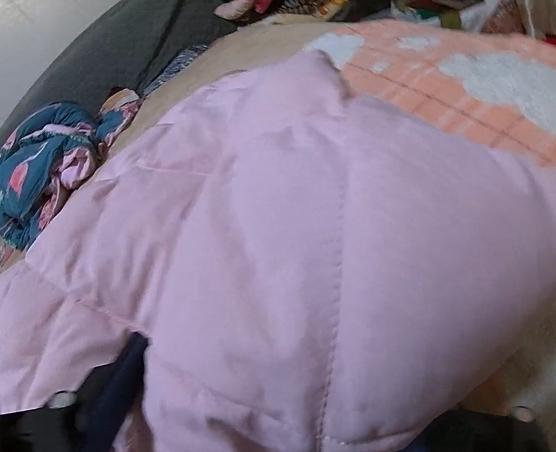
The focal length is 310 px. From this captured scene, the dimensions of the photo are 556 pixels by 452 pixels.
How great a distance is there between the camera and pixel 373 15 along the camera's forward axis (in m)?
1.104

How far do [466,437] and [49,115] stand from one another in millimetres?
1521

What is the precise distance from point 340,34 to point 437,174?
46.8cm

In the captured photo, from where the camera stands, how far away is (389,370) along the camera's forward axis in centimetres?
5.8

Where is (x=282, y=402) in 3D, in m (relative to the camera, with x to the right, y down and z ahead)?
(0.002, 0.041, 0.063)

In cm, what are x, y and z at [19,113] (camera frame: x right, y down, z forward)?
(-160.7, -78.6, 133.9)

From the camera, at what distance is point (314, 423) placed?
0.061 metres

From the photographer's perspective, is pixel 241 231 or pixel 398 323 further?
pixel 241 231

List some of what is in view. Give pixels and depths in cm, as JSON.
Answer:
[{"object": "crumpled blue patterned garment", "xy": [41, 170], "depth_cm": 81.6}]

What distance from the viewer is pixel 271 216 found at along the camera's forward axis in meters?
0.084

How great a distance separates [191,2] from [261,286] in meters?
1.876

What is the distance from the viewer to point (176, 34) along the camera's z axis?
1.420 metres

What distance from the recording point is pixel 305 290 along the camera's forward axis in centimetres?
7.0

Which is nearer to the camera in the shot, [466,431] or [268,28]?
[466,431]

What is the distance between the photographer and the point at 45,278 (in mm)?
122

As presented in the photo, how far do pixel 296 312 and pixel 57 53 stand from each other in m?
2.227

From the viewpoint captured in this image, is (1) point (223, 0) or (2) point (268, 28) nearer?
(2) point (268, 28)

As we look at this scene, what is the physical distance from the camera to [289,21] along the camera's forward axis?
109.2 centimetres
